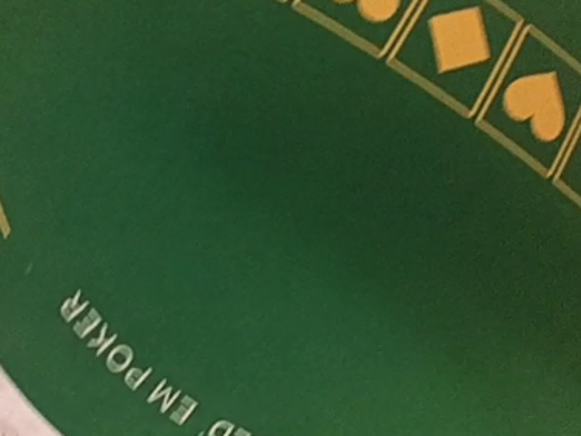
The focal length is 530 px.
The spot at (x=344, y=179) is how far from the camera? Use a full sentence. Measured from the camera, the spot at (x=344, y=179) is 212 millimeters away.
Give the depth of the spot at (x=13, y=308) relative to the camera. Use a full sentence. Seen from the camera, the spot at (x=13, y=308) lies at a depth of 203 millimeters.
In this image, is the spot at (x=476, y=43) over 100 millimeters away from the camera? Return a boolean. true
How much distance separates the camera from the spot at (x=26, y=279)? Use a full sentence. Seen from the camera, the spot at (x=26, y=279) lies at a depth of 203 millimeters.
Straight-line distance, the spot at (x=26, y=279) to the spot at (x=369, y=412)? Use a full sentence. The distance from the spot at (x=26, y=279) to the spot at (x=369, y=412) is 156 millimeters.
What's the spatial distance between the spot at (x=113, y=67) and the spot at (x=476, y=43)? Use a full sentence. The vector from the spot at (x=113, y=67) to the spot at (x=476, y=43) has a length of 155 millimeters.
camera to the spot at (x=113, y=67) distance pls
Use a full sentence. The distance between the lens and the spot at (x=113, y=67) is 205 millimeters.
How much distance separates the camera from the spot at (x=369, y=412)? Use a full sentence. From where the picture was taken, the spot at (x=369, y=412) is about 214 millimeters away.
